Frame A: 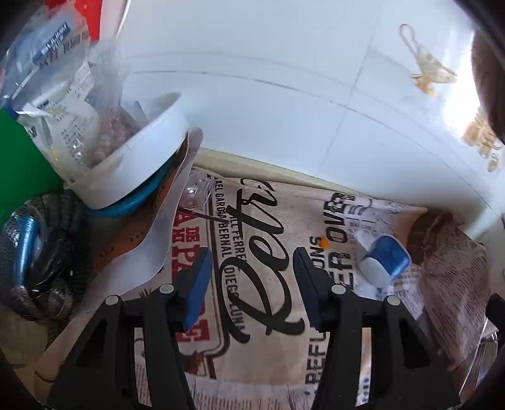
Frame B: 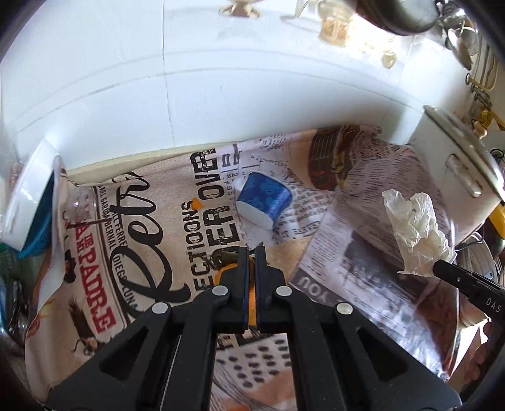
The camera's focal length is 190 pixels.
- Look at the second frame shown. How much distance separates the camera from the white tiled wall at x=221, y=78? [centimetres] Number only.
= 20.0
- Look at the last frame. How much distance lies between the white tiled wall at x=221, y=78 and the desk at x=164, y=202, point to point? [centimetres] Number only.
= 18.0
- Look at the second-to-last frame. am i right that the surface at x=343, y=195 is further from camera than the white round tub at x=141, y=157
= Yes.
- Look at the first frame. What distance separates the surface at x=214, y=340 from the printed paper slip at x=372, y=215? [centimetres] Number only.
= 27.7
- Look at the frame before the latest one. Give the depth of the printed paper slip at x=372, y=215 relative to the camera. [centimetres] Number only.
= 26.5
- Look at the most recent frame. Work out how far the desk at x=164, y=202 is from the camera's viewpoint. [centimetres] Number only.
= 25.2
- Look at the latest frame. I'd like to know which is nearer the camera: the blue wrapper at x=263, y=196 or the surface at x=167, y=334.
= surface at x=167, y=334
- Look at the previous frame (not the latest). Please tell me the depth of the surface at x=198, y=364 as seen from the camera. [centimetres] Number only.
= 12.7
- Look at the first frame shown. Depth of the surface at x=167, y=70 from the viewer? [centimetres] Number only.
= 17.7
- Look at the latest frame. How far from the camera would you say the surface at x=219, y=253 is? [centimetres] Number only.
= 21.8
